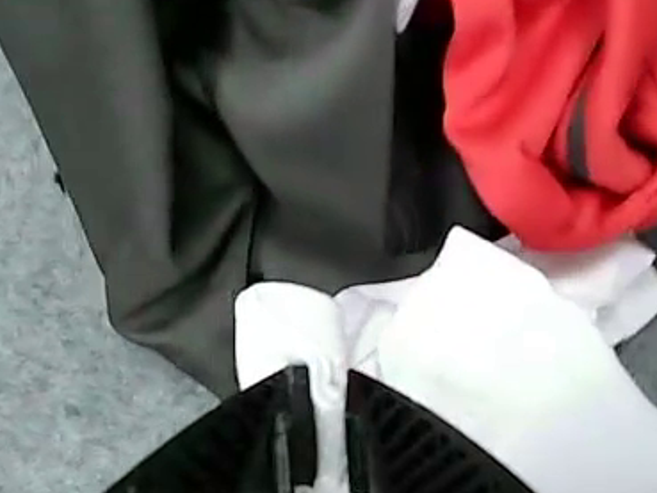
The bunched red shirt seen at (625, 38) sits 15 cm from the camera.
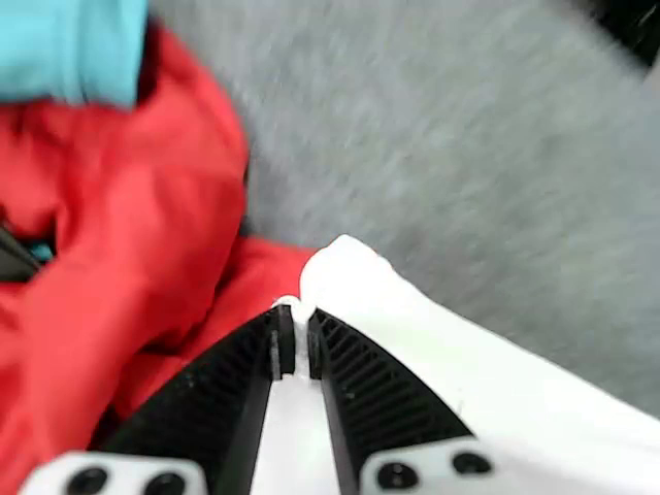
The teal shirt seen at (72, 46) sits 18 cm from the camera.
